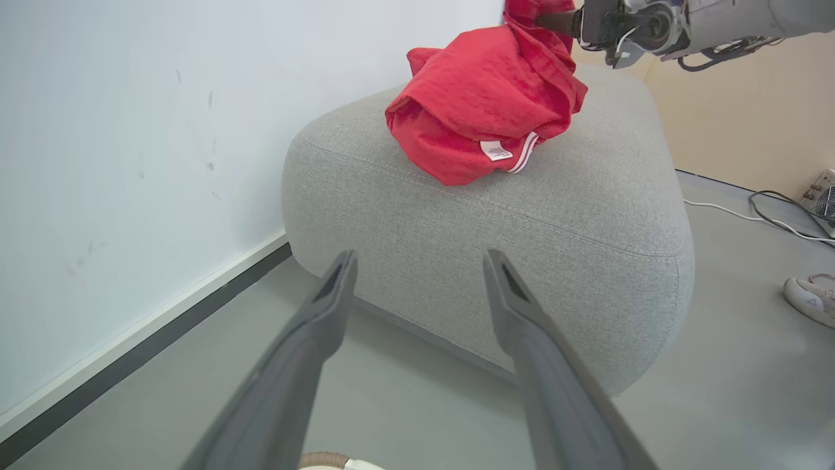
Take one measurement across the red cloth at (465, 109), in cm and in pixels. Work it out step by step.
Actual span ≈ 20.0 cm
Opposite edges: (400, 144), (569, 55)
Apparent span = sqrt((569 - 400)^2 + (144 - 55)^2) = 191 px
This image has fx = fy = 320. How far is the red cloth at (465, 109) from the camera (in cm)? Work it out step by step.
Distance from the camera = focal length * actual span / apparent span = 320 * 20.0 / 191 = 33.5 cm
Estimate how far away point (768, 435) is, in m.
0.481
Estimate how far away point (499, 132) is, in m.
0.319
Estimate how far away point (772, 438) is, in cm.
47.6
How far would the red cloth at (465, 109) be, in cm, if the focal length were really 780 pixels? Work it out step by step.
Distance from the camera = focal length * actual span / apparent span = 780 * 20.0 / 191 = 81.7 cm
